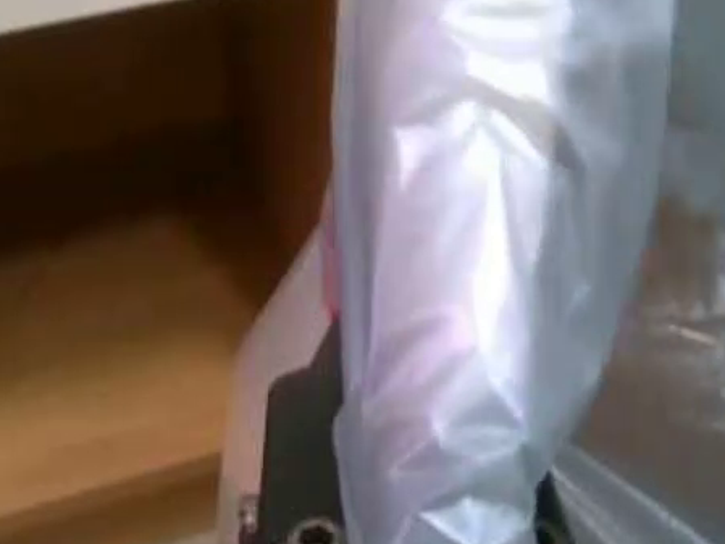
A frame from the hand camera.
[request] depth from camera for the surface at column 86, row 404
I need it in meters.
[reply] about 0.484 meters
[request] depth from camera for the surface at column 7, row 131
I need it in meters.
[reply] about 0.642 meters
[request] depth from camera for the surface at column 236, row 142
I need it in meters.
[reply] about 0.667 meters
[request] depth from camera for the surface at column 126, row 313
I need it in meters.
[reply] about 0.535 meters
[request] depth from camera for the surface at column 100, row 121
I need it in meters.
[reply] about 0.665 meters
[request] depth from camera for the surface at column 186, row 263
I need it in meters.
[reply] about 0.566 meters
